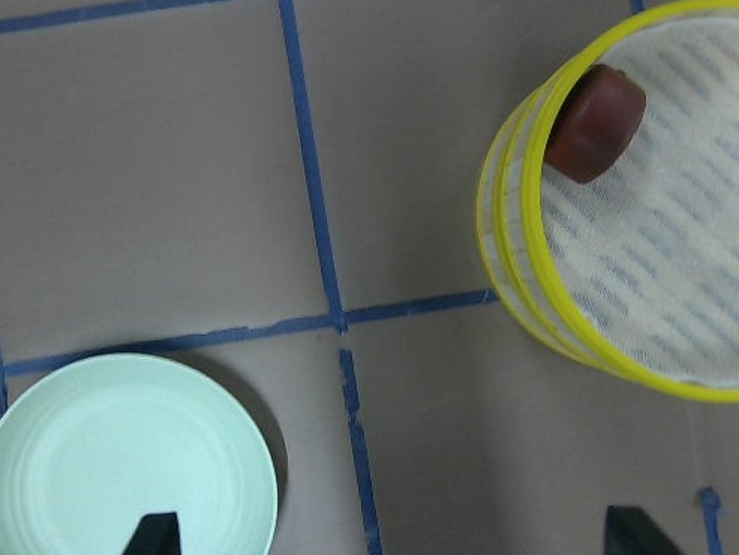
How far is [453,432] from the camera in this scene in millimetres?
496

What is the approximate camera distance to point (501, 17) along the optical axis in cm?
49.6

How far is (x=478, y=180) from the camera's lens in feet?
1.626

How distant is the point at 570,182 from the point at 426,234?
0.115 m

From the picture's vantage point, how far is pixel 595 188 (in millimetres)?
413

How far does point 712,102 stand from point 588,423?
0.228m

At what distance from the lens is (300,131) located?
48.7 centimetres

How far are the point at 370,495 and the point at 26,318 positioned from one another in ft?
0.893

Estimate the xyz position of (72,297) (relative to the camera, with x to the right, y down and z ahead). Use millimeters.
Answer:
(-208, 14, 477)

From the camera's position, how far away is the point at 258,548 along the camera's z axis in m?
0.466

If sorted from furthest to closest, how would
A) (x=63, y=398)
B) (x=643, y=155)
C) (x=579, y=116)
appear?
(x=63, y=398) > (x=643, y=155) > (x=579, y=116)

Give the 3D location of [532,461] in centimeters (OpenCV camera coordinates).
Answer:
(11.6, 13.0, 50.0)

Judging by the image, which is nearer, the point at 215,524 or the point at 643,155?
the point at 643,155

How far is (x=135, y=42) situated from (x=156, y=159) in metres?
0.083

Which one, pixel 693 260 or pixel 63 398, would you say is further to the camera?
pixel 63 398

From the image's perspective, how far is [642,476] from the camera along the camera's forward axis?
50.5 cm

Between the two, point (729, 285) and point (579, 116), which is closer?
point (579, 116)

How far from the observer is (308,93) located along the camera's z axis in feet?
1.597

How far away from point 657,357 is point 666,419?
0.119 metres

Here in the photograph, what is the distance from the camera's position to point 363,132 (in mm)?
490

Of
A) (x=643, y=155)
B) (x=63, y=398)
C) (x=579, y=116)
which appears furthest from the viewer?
(x=63, y=398)

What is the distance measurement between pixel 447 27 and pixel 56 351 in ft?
1.170

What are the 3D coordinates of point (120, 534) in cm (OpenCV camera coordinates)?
(-17.3, 17.9, 47.5)
